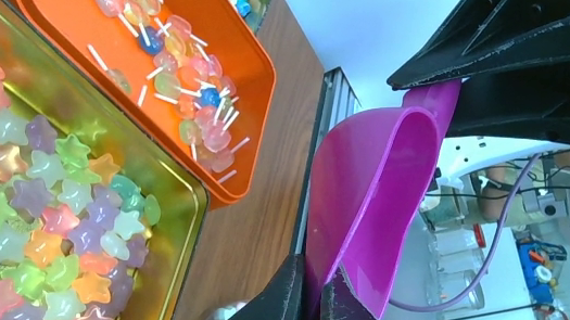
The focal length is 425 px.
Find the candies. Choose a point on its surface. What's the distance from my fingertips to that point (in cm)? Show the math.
Where the fingertips would meet: at (315, 264), depth ≈ 14.8 cm
Candies: at (50, 246), depth ≈ 22.4 cm
Ahead = object depth - fingertip depth = 22.4 - 14.8 = 7.6 cm
Right of the fingertips ≈ -14.6 cm
Down from the fingertips ≈ 0.4 cm
Total distance = sqrt(ahead^2 + right^2 + down^2) = sqrt(7.6^2 + (-14.6)^2 + 0.4^2) = 16.5 cm
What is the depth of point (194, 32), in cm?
39.6
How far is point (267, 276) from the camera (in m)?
0.42
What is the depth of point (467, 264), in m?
0.99
